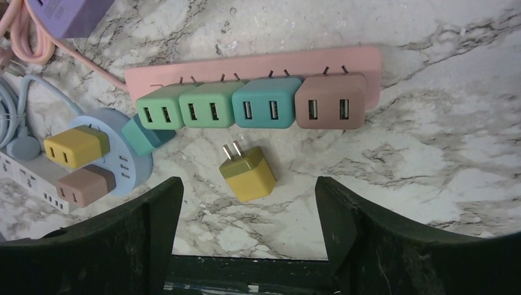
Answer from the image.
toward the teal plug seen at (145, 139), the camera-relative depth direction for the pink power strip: farther
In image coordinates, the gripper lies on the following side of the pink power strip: left.
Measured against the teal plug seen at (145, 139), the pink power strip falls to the right in the image.
